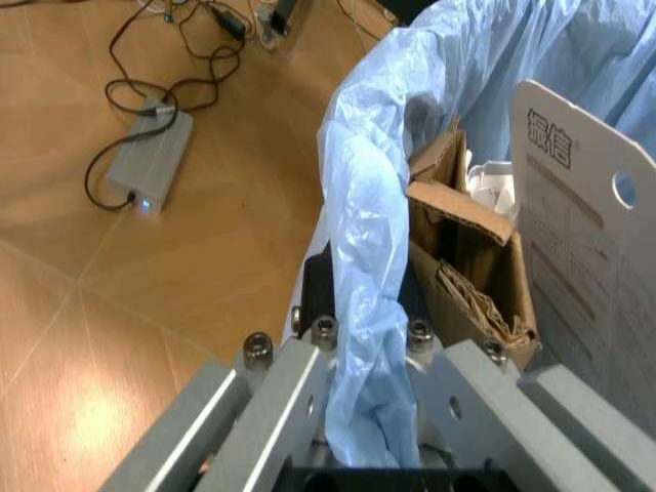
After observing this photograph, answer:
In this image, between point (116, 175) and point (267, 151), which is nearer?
point (116, 175)

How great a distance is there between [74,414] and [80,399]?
2.3cm

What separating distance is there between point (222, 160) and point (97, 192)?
0.34 m

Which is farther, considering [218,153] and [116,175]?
[218,153]

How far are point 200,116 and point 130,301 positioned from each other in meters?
0.51

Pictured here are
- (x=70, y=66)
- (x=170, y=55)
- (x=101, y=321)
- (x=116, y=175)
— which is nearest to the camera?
(x=101, y=321)

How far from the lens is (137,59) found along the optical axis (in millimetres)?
1056

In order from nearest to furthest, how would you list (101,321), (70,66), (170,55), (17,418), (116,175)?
(17,418) → (101,321) → (116,175) → (70,66) → (170,55)

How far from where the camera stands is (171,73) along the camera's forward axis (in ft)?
3.57

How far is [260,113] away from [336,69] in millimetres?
458

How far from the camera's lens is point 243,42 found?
1289 millimetres

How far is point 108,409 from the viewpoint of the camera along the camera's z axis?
0.68 meters

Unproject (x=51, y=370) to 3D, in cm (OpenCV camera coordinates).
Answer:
(-55.4, 18.7, 66.7)

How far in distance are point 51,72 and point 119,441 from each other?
787 millimetres

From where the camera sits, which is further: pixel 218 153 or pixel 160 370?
pixel 218 153

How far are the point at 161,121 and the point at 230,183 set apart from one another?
22.7cm

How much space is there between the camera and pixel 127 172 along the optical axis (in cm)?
85.3

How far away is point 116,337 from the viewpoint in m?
0.73

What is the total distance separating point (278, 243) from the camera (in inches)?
39.21

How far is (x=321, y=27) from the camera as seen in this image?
60.89 inches

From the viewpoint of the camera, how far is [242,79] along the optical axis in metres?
1.21

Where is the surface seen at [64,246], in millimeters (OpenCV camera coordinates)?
(-606, 0, 764)

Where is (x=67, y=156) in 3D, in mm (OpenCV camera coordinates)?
(-664, -173, 847)
